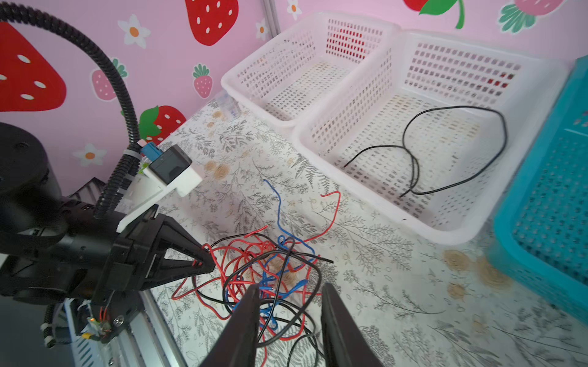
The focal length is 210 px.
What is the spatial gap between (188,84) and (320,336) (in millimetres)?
688

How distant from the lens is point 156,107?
597mm

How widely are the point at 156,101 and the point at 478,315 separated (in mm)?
794

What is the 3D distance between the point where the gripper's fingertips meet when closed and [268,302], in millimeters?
231

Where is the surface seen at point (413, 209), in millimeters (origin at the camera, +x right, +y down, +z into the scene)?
(198, 47, 332)

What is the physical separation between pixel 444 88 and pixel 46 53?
2.633 ft

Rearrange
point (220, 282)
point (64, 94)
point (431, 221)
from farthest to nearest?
point (64, 94) → point (220, 282) → point (431, 221)

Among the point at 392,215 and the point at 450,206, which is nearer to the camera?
the point at 392,215

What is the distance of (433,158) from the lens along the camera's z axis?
369 mm

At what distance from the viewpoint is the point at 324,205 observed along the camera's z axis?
377 mm

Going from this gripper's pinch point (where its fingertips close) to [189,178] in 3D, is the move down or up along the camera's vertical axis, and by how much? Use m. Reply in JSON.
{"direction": "up", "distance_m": 0.050}

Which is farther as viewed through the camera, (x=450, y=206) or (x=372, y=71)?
(x=372, y=71)

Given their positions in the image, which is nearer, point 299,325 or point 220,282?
point 299,325

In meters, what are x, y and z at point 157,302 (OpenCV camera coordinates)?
(-0.229, 0.201, 0.355)

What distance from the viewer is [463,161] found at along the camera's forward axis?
1.151 ft

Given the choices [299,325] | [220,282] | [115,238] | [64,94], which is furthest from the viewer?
[64,94]

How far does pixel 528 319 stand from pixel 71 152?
2.926 feet

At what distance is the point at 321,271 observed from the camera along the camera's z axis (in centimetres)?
32.2

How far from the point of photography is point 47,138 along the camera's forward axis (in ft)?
1.53

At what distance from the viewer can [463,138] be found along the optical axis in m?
0.38

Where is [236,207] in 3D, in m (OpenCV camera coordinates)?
(-0.110, 0.055, 0.417)

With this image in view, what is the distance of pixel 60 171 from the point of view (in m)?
0.51

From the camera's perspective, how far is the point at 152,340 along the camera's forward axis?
32.3 cm

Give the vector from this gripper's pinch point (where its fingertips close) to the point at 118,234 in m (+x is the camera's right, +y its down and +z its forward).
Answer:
(-0.169, 0.001, 0.109)

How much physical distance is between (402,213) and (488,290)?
0.546 feet

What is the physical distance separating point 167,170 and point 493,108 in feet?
1.75

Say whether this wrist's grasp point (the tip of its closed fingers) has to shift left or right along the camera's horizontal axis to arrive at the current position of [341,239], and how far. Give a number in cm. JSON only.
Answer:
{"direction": "right", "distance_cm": 8.6}
